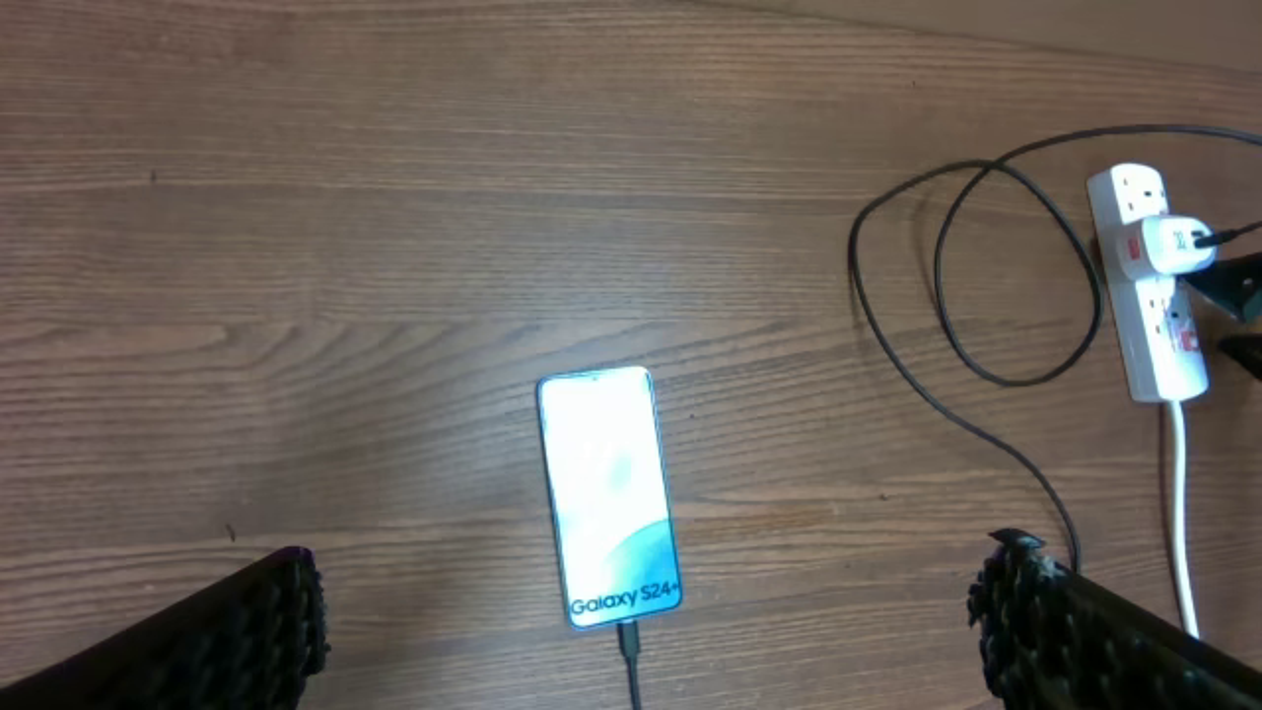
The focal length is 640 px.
<question>What's the end-to-end length of the phone? [m] Reply in plain English.</question>
<answer>A ruler laid along the phone would read about 0.158 meters.</answer>
<question>Edge to edge, how wide is the phone? [m] Reply in plain English.</question>
<answer>The phone measures 0.075 meters across.</answer>
<question>Tell me how far into the scene the socket located at <1168, 377> sits, measured from the camera. [m] Reply in plain English.</question>
<answer>By my estimate, the socket located at <1168, 377> is 0.526 meters from the camera.</answer>
<question>What is the distance between the camera and the phone? [m] Reply in plain English.</question>
<answer>From the lens, the phone is about 0.417 meters away.</answer>
